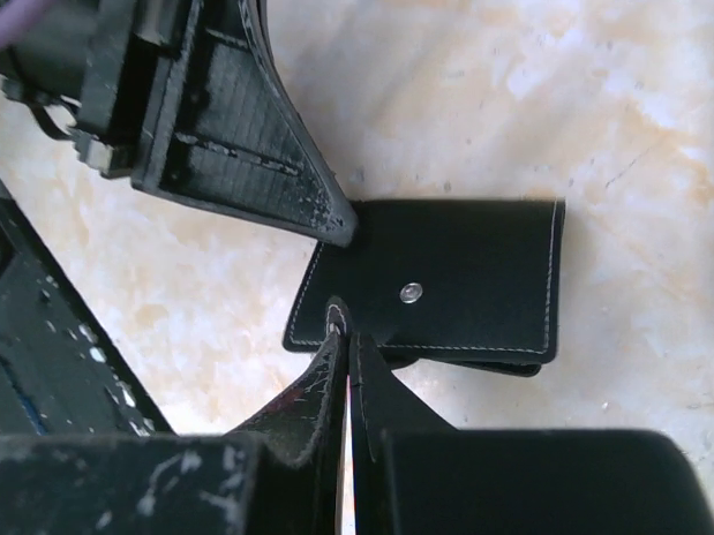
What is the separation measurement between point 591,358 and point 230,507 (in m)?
0.194

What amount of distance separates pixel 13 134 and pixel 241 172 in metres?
0.249

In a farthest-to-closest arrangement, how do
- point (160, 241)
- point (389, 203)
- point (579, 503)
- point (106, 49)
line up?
point (160, 241) > point (389, 203) > point (106, 49) > point (579, 503)

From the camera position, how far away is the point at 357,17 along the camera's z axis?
255mm

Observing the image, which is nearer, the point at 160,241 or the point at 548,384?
the point at 548,384

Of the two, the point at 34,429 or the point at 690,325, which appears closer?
the point at 690,325

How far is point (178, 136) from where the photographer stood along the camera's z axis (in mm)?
182

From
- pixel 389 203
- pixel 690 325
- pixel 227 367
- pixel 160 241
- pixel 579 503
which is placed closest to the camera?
pixel 579 503

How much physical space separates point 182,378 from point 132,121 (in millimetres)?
145

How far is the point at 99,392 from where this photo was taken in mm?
286

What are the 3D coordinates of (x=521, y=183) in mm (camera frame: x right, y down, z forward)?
(71, -36, 214)

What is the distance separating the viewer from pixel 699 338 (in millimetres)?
182

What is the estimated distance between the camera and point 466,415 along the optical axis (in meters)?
0.211

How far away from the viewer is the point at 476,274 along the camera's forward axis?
18.3 centimetres

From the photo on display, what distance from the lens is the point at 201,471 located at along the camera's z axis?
32 mm

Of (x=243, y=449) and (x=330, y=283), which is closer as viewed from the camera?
(x=243, y=449)

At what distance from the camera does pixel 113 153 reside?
0.546 feet

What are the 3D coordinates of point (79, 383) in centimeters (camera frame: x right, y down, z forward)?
(-16.3, 6.8, 29.3)

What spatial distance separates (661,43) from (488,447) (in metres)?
0.227

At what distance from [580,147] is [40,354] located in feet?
1.055

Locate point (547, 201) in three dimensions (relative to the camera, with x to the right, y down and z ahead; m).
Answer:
(0.076, -0.026, 0.196)

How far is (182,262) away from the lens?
10.90 inches

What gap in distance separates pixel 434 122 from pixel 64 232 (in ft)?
0.786
